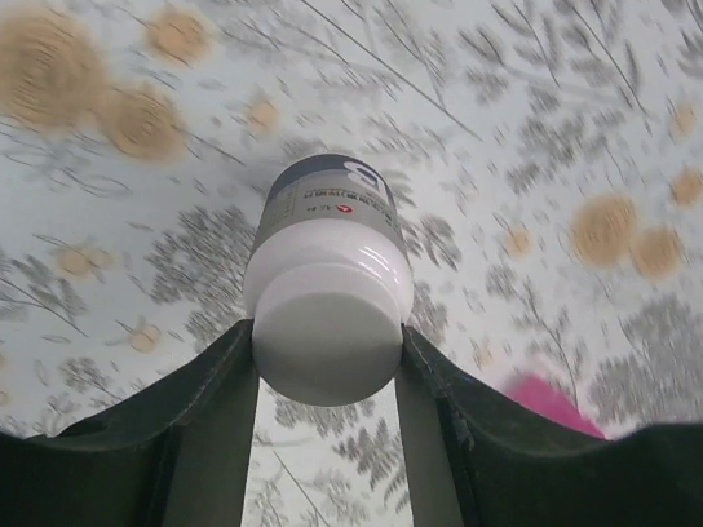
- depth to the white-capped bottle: 132 mm
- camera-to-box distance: Not in frame
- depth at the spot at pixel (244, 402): 122 mm
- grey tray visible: No
